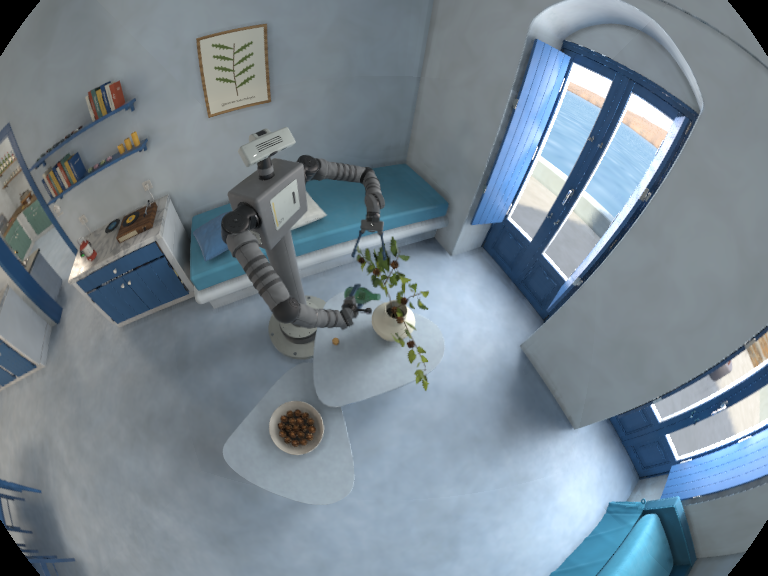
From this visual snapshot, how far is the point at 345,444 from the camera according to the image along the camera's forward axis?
1.21 metres

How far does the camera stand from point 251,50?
1.19 m

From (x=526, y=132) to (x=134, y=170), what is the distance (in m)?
3.02

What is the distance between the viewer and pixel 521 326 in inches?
87.15

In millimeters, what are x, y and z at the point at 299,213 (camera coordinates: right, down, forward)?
(-394, -348, 1187)

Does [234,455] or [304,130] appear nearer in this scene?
[234,455]

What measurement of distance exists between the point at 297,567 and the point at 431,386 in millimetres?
1613

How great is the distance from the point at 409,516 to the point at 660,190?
7.582ft

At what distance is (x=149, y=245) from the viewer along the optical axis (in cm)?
140.5

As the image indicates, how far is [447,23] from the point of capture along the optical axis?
4.502 feet

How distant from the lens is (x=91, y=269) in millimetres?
1164

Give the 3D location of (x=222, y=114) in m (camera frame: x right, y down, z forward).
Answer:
(-1.212, -1.302, 1.479)

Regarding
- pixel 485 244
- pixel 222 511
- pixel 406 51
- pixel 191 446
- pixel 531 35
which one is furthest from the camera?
pixel 485 244

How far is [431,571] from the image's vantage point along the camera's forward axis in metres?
1.02

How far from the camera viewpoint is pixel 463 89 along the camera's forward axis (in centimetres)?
163.1

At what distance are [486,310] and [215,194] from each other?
262.2cm

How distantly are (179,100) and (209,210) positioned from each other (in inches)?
40.80

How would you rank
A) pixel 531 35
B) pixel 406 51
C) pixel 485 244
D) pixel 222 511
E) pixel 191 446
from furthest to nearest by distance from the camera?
pixel 485 244, pixel 406 51, pixel 191 446, pixel 222 511, pixel 531 35

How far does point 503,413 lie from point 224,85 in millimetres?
3159

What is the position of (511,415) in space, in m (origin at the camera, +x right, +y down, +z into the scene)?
(0.963, 0.963, 1.728)

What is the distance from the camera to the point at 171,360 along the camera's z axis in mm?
1668

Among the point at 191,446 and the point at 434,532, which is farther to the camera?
the point at 191,446

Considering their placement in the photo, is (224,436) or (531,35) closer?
(531,35)
